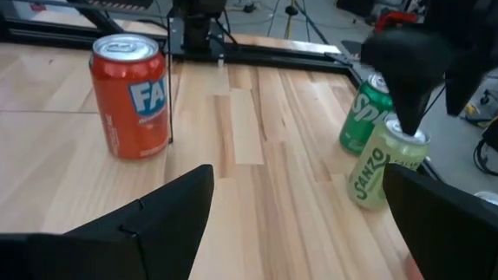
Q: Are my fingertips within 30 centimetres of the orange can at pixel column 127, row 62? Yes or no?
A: Yes.
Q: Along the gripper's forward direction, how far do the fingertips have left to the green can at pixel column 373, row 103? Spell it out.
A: Twenty-nine centimetres.
